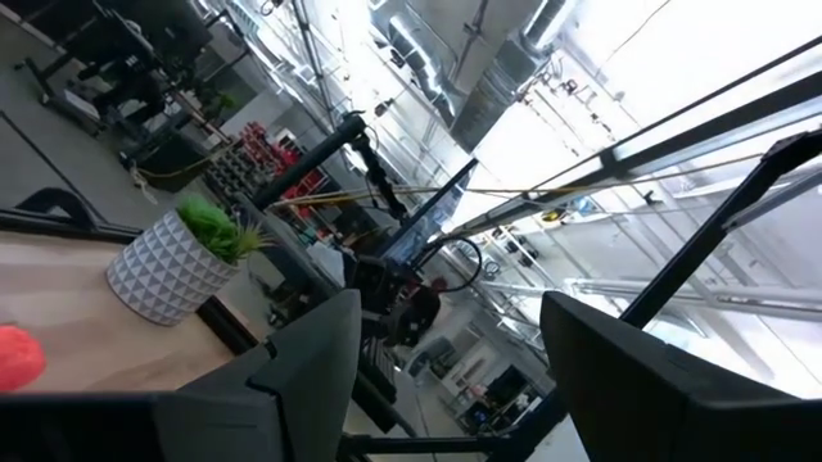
Only counting the approach direction, the orange ball is forward of the fingertip plane by seventeen centimetres.
The end-effector-frame vertical offset from the gripper line to the orange ball comes out to fourteen centimetres down.
Compared with the fingertips, the orange ball sits off to the side by thirty-two centimetres to the left.
